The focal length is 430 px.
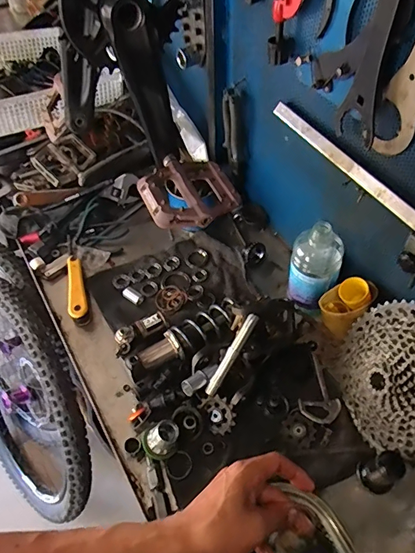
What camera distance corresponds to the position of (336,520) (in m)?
0.51

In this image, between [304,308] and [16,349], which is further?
[16,349]

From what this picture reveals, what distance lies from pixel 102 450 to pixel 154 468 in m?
0.93

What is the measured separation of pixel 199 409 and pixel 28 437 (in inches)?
39.29

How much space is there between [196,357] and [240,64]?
0.46m

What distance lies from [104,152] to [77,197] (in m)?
0.12

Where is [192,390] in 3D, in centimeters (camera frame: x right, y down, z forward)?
(-2.0, 15.7, 59.4)

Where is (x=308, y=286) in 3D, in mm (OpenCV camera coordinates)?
(152, 14, 652)

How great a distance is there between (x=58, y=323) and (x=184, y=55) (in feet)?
1.70

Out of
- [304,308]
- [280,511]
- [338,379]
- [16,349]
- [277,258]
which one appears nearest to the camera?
[280,511]

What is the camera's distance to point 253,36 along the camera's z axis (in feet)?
2.09

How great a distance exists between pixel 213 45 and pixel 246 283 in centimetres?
39.9

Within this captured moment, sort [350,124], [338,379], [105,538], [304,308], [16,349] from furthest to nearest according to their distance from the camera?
[16,349], [304,308], [338,379], [350,124], [105,538]

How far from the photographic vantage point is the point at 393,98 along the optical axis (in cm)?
46.6

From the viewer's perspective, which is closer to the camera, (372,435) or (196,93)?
(372,435)

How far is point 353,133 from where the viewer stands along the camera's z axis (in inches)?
20.97

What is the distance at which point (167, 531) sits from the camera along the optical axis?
0.39 metres

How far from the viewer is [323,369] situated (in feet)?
2.12

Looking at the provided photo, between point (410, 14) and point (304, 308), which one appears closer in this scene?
point (410, 14)

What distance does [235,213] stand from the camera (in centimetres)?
83.0

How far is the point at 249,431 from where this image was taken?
0.59 m

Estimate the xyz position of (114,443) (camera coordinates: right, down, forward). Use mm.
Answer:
(-126, 227, 587)

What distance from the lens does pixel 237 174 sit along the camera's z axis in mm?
806
